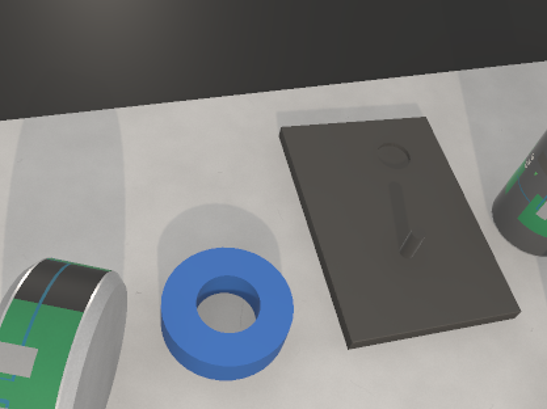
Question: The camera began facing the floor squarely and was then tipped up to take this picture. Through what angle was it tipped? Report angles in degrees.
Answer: 37

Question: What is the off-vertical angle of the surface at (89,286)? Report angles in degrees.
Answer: 62

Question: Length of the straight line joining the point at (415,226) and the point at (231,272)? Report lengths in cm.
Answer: 11.9

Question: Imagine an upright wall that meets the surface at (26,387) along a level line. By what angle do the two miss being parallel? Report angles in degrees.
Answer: 58

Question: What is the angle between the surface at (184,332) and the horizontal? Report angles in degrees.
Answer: 0

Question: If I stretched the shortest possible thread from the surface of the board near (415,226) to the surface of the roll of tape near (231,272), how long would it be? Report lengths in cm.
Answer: 2.7

